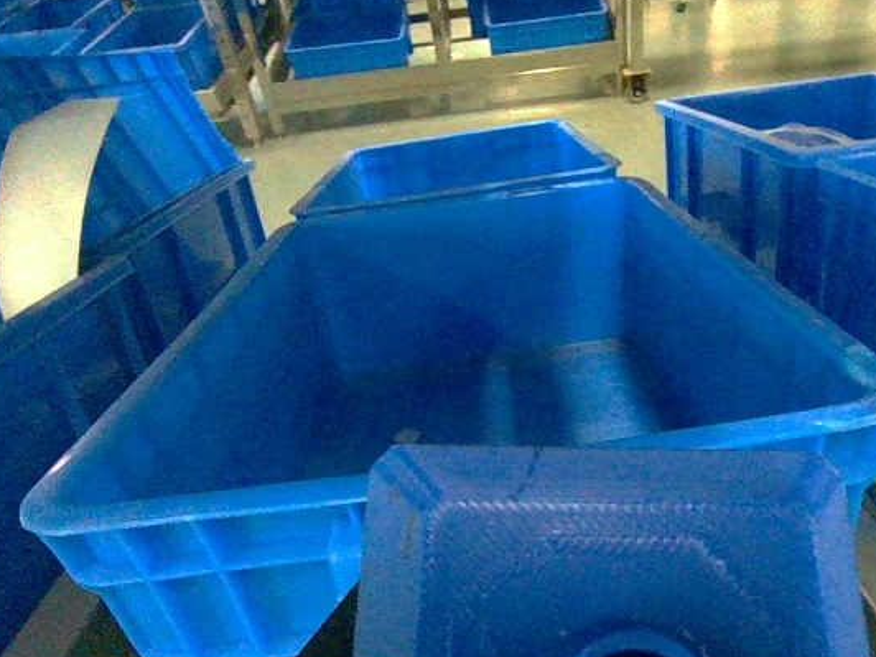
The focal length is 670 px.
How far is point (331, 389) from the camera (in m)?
0.621
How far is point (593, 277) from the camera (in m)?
0.630
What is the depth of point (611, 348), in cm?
64.1
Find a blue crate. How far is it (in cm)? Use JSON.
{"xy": [535, 153], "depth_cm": 99.3}
